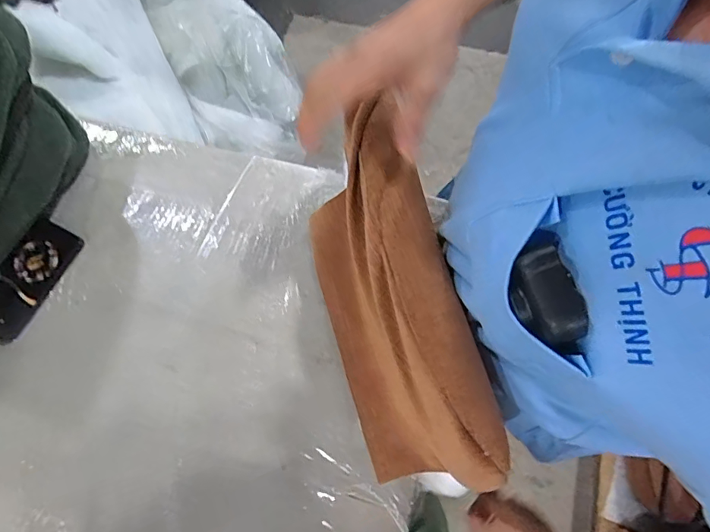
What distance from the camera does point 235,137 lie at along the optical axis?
1.228 meters

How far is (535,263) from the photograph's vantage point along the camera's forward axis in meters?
0.225

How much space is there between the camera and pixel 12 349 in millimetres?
600

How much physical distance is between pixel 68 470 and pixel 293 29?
5.358 feet

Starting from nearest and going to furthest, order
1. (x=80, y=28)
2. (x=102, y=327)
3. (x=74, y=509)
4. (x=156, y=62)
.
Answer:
(x=74, y=509), (x=102, y=327), (x=80, y=28), (x=156, y=62)

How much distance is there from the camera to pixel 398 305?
39.8 centimetres

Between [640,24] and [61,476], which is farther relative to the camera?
[61,476]

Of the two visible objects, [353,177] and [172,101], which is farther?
[172,101]

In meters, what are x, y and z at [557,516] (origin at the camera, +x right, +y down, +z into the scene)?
(0.549, 0.677, 1.226)

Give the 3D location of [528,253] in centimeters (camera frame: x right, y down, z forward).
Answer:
(8.7, -0.6, 22.9)

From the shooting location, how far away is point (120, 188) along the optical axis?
0.683 metres

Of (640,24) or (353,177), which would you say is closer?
(640,24)

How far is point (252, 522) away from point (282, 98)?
1.167 metres

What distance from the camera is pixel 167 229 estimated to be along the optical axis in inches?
26.02

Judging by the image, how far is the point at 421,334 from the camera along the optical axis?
380 millimetres

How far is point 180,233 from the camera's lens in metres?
0.660

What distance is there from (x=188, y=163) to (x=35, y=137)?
0.196 metres

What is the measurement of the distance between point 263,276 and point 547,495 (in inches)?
42.68

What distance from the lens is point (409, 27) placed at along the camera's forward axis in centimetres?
38.8

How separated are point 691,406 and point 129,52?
4.764 ft

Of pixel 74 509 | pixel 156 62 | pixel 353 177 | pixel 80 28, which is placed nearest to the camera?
pixel 353 177

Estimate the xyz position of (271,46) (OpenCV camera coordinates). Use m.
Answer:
(-0.247, -0.649, 1.348)

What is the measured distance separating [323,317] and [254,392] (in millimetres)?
132
